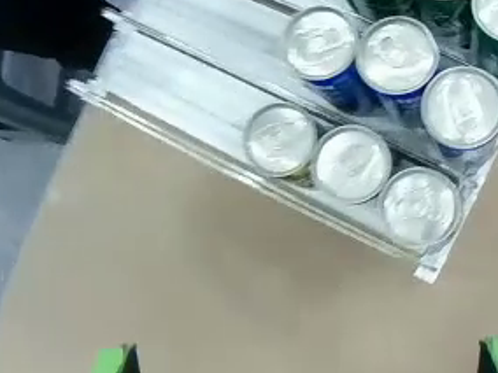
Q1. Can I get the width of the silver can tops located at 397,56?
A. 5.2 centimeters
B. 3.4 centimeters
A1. A.

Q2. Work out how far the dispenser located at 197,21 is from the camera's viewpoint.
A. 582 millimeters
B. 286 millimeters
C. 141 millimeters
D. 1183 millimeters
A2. A.

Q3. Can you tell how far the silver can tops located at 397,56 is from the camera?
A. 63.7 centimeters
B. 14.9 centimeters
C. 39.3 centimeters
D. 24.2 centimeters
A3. C.

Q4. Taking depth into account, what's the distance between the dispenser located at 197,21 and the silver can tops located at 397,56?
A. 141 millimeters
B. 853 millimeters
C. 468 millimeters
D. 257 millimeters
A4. D.

